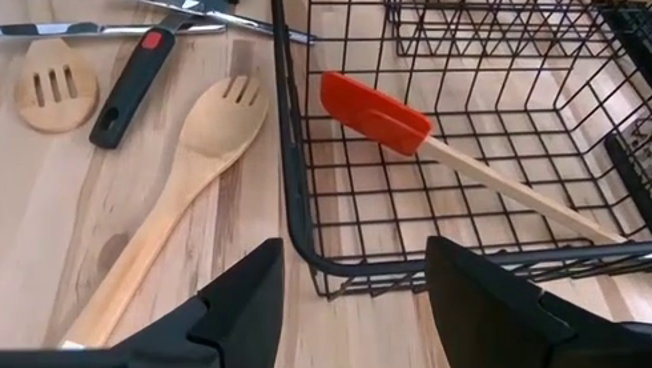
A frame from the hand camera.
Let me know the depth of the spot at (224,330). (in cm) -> The spot at (224,330) sits 6.1 cm from the camera.
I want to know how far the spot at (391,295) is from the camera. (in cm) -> In camera coordinates, the spot at (391,295) has a depth of 28.1 cm.
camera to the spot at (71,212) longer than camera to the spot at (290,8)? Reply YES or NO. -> NO
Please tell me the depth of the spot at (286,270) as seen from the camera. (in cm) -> Looking through the camera, the spot at (286,270) is about 28.5 cm away.
